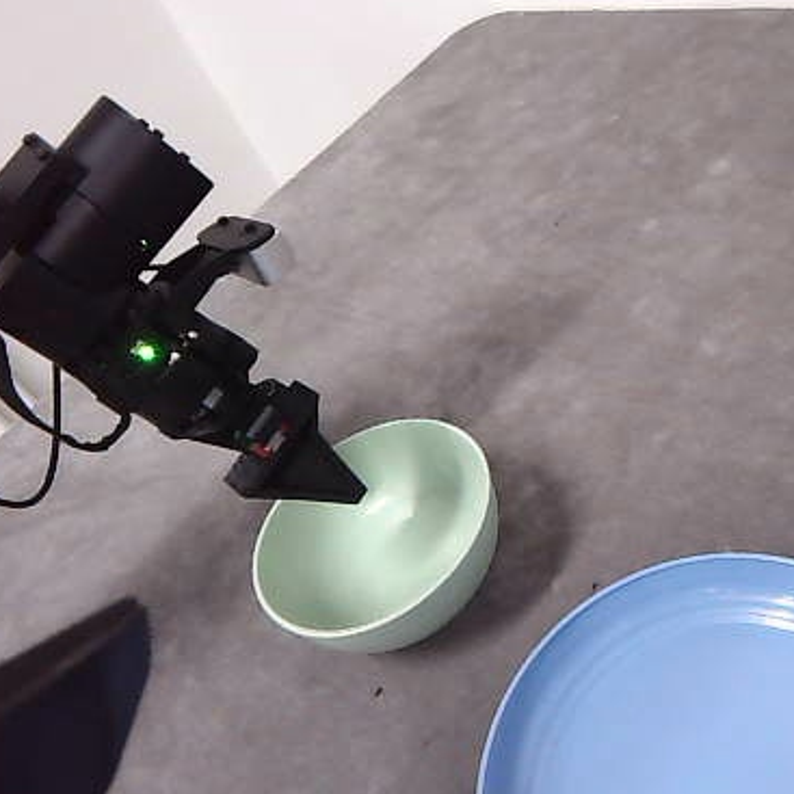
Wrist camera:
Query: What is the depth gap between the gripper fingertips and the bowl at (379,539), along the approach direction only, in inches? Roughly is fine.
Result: Depth-wise, along the approach, the bowl at (379,539) lies in front of the fingers by 15 inches.
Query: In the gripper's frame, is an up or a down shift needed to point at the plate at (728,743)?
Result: To aim directly at the plate at (728,743), the end effector must shift, in its own frame, down.
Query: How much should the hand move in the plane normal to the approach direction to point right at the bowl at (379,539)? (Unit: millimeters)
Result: The in-plane displacement from the gripper axis to the bowl at (379,539) amounts to 72 millimeters to the left and 208 millimeters down.
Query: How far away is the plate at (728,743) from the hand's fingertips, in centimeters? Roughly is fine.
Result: The straight-line distance between the gripper tips and the plate at (728,743) is 32 centimeters.
